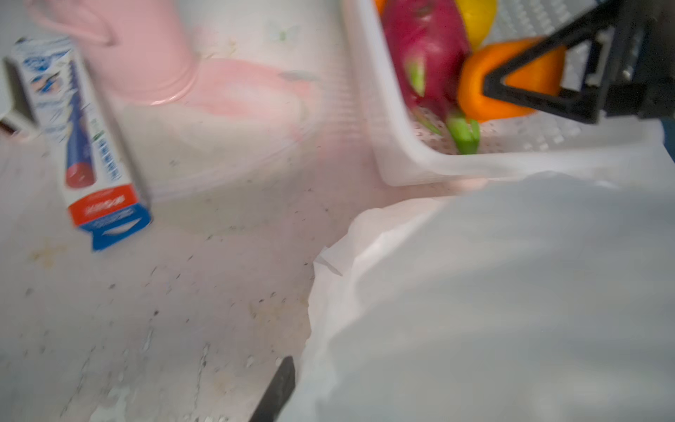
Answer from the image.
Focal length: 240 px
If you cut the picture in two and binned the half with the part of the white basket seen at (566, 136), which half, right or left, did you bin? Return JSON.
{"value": "right"}
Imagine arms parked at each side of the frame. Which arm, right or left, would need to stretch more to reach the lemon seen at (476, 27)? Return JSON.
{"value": "left"}
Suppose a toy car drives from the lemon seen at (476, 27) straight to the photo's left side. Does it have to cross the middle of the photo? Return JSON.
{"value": "yes"}
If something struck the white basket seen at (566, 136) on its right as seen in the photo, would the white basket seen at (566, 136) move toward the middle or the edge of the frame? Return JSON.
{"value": "the middle"}
